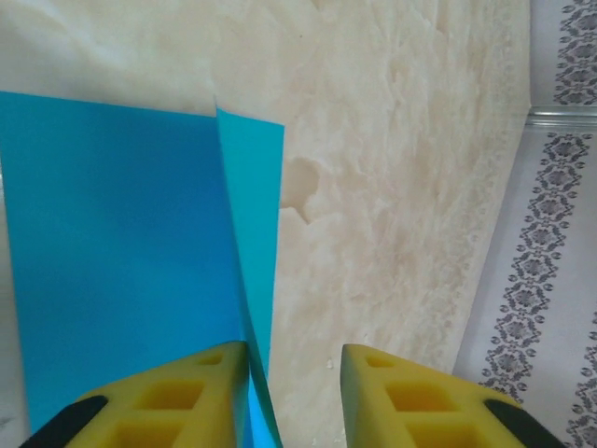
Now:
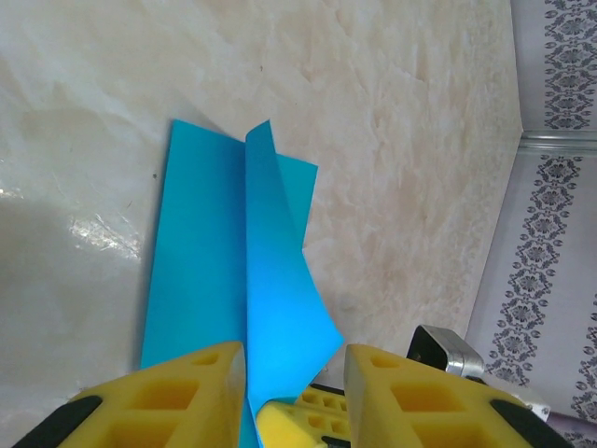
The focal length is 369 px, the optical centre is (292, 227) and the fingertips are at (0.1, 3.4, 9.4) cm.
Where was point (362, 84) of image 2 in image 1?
[379, 25]
